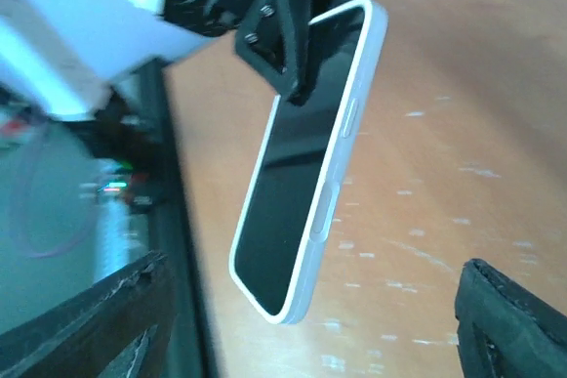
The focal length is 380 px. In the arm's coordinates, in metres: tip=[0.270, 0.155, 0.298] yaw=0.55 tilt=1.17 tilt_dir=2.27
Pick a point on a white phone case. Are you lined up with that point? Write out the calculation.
White phone case: at (344, 134)
Going straight down, the gripper lands: below the picture
Error right in the picture ≈ -0.001 m
Error up in the picture ≈ 0.072 m
Picture right, in the arm's axes = (cos(yaw), sin(yaw)) = (cos(0.55), sin(0.55)) = (0.853, 0.523)
Picture up, in the arm's axes = (-sin(yaw), cos(yaw)) = (-0.523, 0.853)
Move = error right × picture right + error up × picture up = -0.001 × (0.853, 0.523) + 0.072 × (-0.523, 0.853) = (-0.039, 0.061) m
New position = tip + move = (0.270, 0.155) + (-0.039, 0.061) = (0.231, 0.216) m
Length of the move = √((-0.039)² + 0.061²) = 0.072 m
Lined up (within 0.02 m)? 0.072 ≥ 0.02, so no
